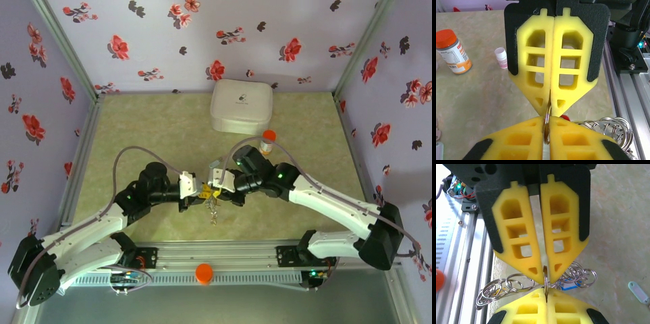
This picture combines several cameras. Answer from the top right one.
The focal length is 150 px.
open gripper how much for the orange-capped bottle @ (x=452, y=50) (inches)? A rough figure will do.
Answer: 2
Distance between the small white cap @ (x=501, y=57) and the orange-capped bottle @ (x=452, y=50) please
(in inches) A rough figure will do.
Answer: 4
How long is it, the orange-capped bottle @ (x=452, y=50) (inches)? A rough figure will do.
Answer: 5
